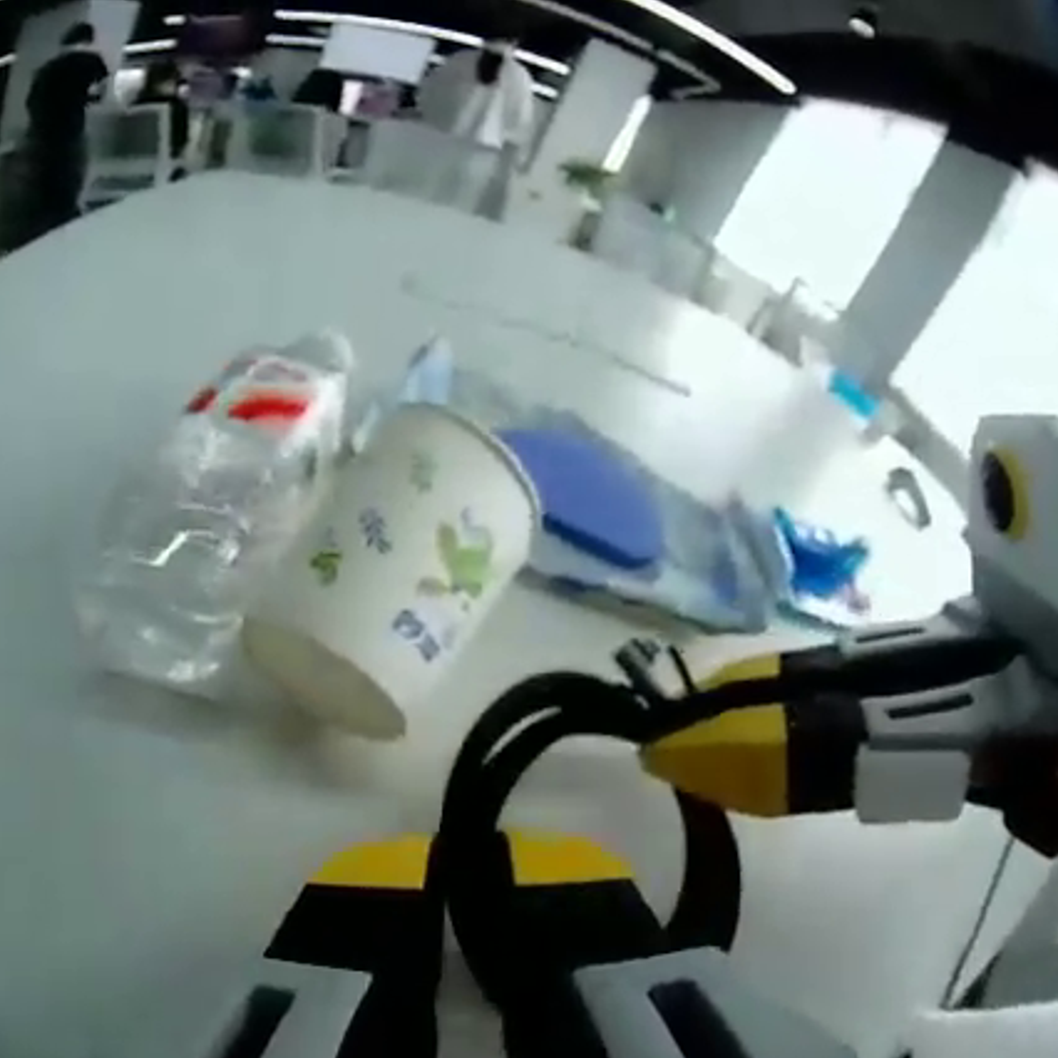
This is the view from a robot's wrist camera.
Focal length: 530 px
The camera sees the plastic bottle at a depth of 13 cm.
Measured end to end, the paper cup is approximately 9 cm.
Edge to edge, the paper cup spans 5 cm.
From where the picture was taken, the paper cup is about 13 cm away.
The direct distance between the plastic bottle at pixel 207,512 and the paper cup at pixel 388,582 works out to 6 cm.
